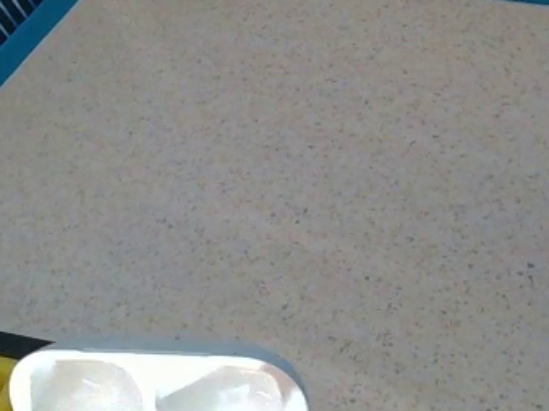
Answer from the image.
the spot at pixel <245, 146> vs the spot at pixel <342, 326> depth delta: 122 mm
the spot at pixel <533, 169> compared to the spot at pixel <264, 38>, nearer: the spot at pixel <533, 169>
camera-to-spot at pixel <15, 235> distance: 581 mm
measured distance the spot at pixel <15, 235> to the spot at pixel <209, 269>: 208 mm
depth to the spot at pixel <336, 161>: 530 mm
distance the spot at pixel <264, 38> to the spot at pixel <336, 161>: 187 mm
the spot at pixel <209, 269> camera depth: 501 mm
